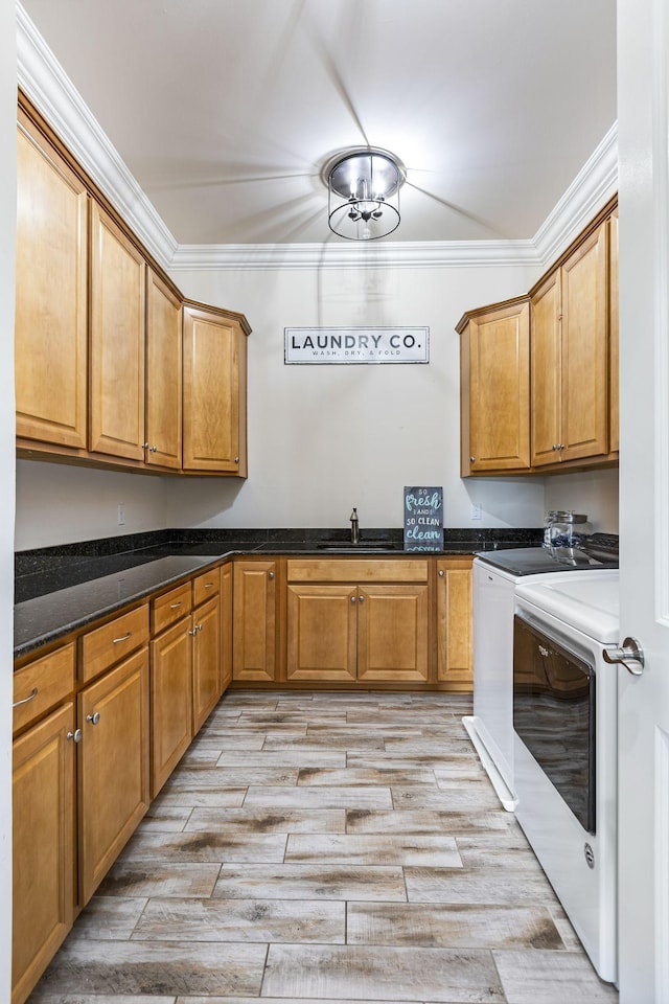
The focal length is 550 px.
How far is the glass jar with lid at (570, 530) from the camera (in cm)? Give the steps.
Opposite edges: (544, 530), (592, 529)
Real size ≈ 25.0 cm
Size in pixels = √((592 − 544)² + (530 − 529)²) = 48 px
Distance from the camera = focal length × real size ÷ size in pixels = 550 × 25.0 ÷ 48 = 286.5 cm
